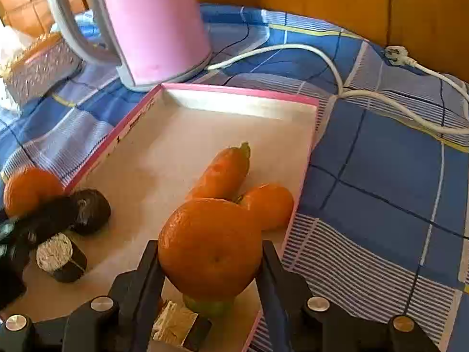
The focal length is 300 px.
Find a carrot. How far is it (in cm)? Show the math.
Location: (221, 179)
Opposite edges: (208, 165), (239, 188)
Size in the image = √((239 − 208)² + (188 − 165)²) = 39 px
Physical size ≈ 2.9 cm
Distance from the camera = focal length × physical size ÷ size in the image = 300 × 2.9 ÷ 39 = 22.3 cm
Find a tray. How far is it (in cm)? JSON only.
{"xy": [152, 157], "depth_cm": 29.1}
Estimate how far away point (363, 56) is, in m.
0.340
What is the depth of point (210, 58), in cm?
41.1
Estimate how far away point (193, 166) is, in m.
0.272
